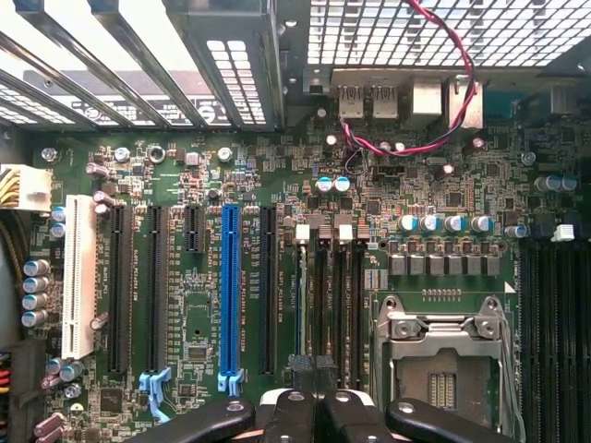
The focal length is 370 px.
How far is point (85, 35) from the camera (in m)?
0.111
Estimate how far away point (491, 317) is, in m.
0.197
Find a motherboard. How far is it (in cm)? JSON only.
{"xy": [241, 267], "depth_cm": 20.3}
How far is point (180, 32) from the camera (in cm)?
10.5
